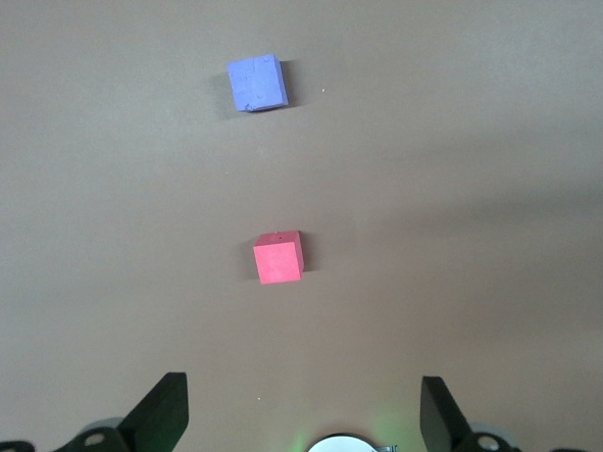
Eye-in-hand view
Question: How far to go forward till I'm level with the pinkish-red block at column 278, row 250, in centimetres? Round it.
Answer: ~40 cm.

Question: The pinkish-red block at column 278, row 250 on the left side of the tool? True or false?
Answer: True.

